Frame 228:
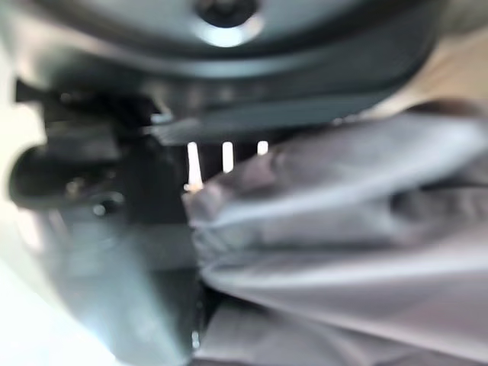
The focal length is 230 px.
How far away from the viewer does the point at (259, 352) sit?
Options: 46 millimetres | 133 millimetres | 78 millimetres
78 millimetres
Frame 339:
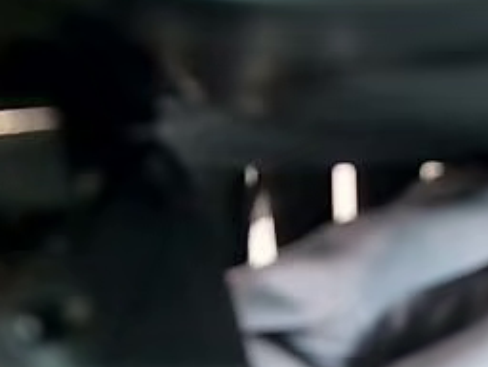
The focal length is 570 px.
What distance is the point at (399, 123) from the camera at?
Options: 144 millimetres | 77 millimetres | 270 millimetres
77 millimetres
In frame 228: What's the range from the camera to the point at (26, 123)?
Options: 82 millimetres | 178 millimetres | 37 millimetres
178 millimetres
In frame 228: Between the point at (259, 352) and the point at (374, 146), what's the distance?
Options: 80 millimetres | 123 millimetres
80 millimetres
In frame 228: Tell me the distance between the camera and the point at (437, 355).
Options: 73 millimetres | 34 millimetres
73 millimetres
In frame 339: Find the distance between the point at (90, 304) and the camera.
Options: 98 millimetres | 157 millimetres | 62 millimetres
62 millimetres
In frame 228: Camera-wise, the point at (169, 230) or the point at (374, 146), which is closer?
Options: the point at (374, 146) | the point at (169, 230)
the point at (169, 230)
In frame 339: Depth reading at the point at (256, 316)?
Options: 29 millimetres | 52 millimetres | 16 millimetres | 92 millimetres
92 millimetres
